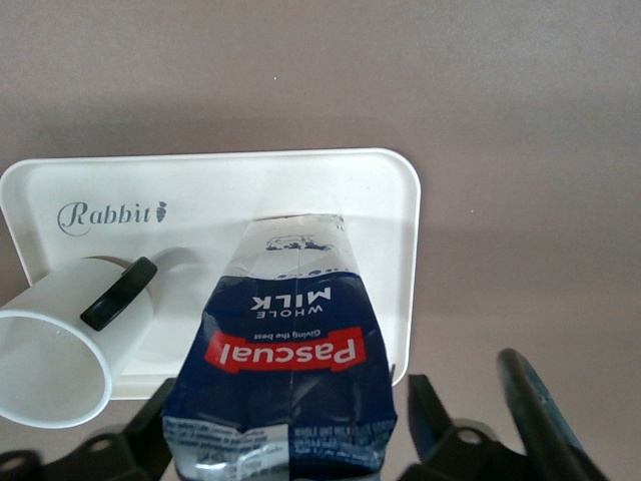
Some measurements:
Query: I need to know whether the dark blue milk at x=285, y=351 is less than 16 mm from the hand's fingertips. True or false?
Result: false
